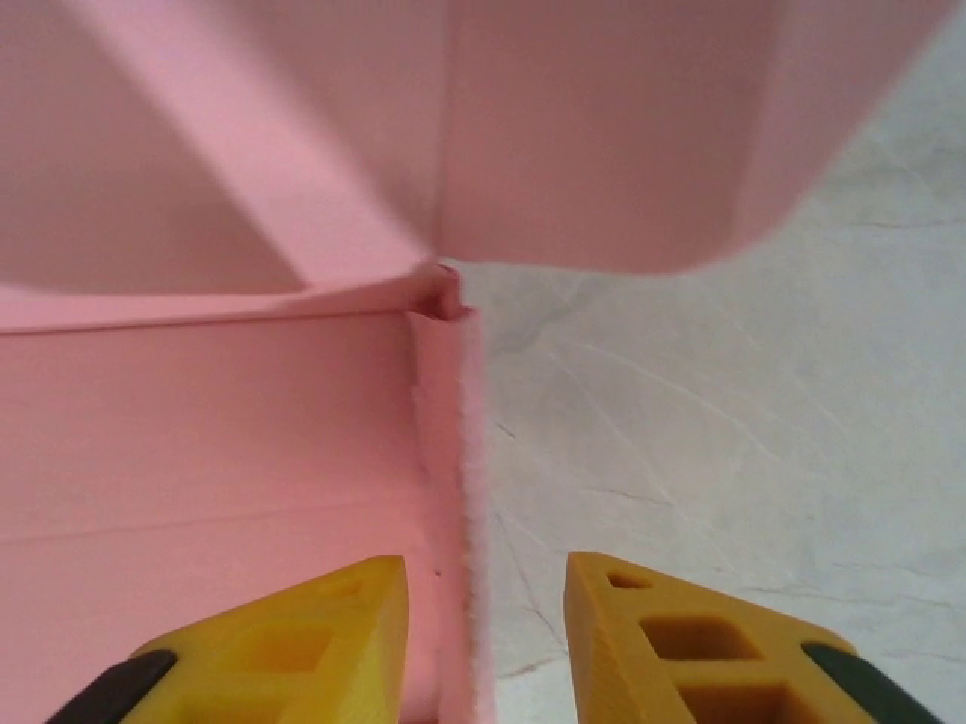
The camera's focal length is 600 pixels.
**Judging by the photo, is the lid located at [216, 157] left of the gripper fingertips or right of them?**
left

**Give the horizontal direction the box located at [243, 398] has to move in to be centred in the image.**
right

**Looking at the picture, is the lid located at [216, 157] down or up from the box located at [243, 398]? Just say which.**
up

